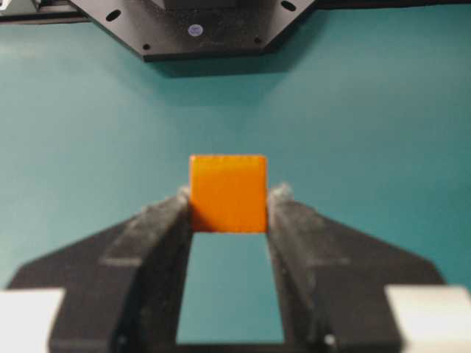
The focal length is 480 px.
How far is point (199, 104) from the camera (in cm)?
31.7
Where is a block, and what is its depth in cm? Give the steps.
Pixel: (227, 193)
Opposite edges: (190, 194), (267, 194)
Apparent size = 267 - 190 = 77 px
True size: about 2.3 cm
Distance from the camera = focal length * true size / apparent size = 480 * 2.3 / 77 = 14.3 cm
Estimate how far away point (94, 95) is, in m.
0.32
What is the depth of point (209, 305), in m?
0.26
